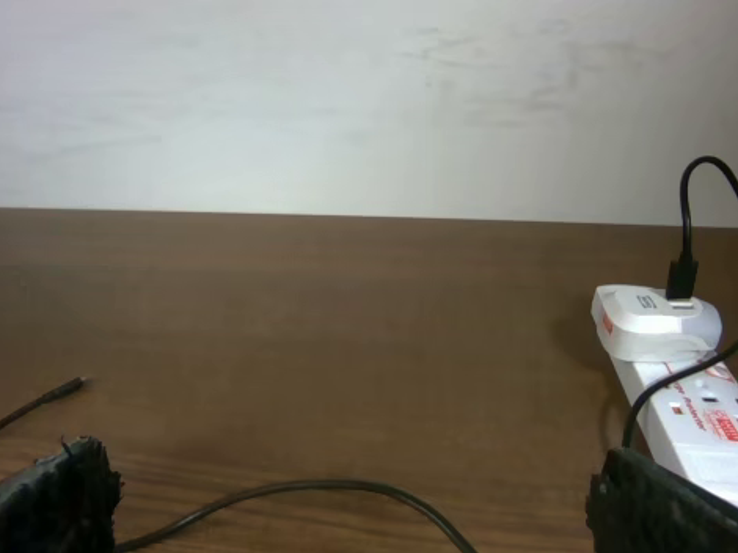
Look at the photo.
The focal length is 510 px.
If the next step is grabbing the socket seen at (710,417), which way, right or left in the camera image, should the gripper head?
Right
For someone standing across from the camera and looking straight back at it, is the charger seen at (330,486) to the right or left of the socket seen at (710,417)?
Right
